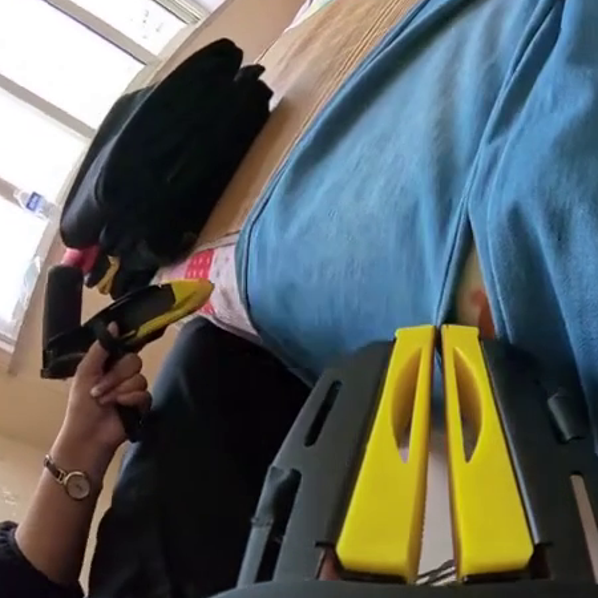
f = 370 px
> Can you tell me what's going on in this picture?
A black and yellow gripper is in front of a spread-out blue fabric item, while a person's hand holds another similar gripper near a dark pile of fabric by a window.
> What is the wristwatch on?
A person's wrist
> Along the optical axis, what's the offset from the spot at pixel (366, 496) to the black garment at (173, 154)?
561 mm.
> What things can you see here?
I can see two black and yellow grippers, blue fabric, a black fabric pile, a pink and white patterned cloth, a hand with a watch, a bottle and a window.
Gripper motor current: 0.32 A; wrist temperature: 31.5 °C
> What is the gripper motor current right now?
The gripper motor current is 0.32 A.
